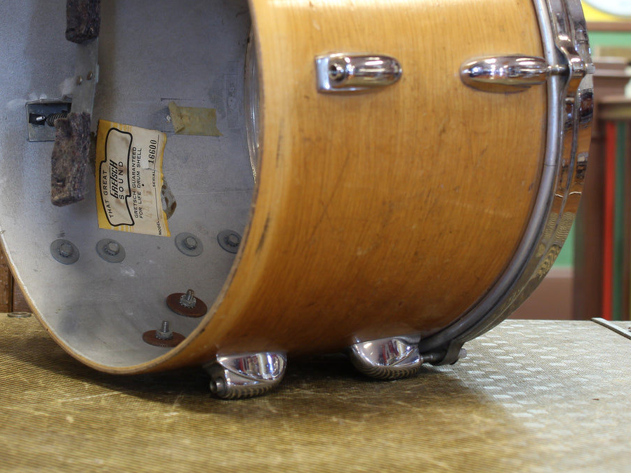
the drum lug at (507, 72) length (millimetres): 69
the drum lug at (507, 72) est. width (millimetres): 23
camera range to the wooden drum shell at (370, 152) (millimetres): 840
